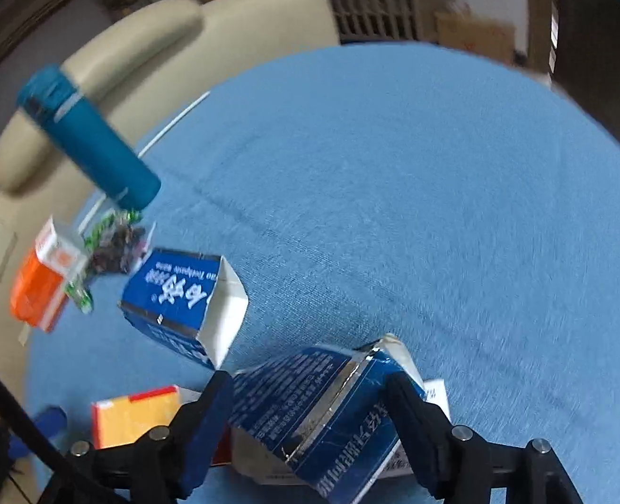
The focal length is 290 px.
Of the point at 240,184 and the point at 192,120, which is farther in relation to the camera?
the point at 192,120

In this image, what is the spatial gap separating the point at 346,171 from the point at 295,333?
0.144m

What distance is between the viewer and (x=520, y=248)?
0.540ft

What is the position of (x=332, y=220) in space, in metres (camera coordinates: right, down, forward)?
(0.016, -0.024, 0.219)

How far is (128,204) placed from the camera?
306 mm

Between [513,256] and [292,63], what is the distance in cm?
47.0

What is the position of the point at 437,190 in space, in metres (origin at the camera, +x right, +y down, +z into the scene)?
(0.098, -0.050, 0.209)

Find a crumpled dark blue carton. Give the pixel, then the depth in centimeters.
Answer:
(326,415), 9.8 centimeters

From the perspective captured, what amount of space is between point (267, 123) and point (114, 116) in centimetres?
35.1

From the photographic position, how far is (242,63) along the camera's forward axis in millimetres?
543

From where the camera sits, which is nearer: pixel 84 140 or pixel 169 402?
pixel 169 402

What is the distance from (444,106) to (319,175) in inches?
6.66

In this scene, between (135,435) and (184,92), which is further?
(184,92)

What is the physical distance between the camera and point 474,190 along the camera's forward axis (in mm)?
200

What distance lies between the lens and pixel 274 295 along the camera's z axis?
19.7 centimetres

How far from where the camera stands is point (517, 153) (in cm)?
21.0

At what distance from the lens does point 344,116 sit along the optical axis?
0.967 feet

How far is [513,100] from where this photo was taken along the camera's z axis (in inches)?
10.08
